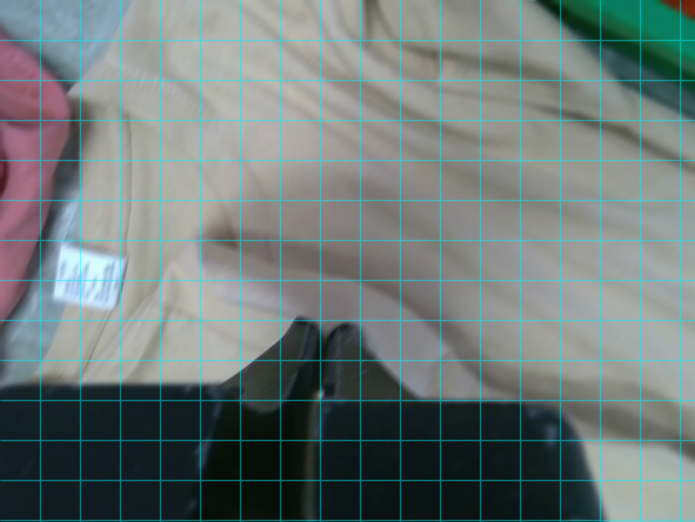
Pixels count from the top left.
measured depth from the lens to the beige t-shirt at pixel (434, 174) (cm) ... 22.6
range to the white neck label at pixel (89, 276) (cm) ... 22.8
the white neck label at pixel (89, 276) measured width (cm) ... 3.4
